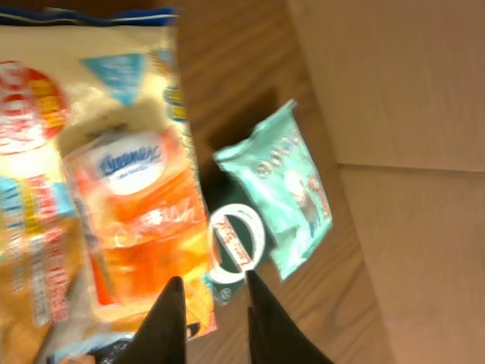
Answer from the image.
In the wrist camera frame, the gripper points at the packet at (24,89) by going up.
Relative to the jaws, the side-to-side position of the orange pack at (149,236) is 1.0 inches left.
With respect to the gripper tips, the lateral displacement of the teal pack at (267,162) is 1.7 inches right.
